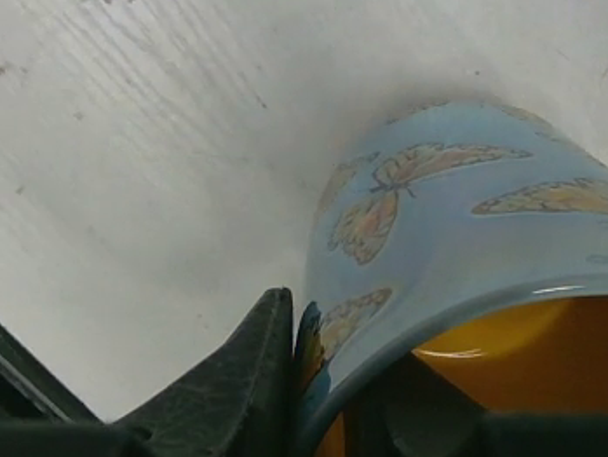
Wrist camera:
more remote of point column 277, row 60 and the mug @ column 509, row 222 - Point column 277, row 60.
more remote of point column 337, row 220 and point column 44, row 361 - Point column 44, row 361.
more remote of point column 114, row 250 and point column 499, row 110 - Point column 114, row 250.
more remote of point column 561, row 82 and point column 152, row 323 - Point column 152, row 323.
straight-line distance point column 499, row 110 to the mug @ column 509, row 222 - 9.6 centimeters.
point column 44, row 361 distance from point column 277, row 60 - 13.9 centimeters.
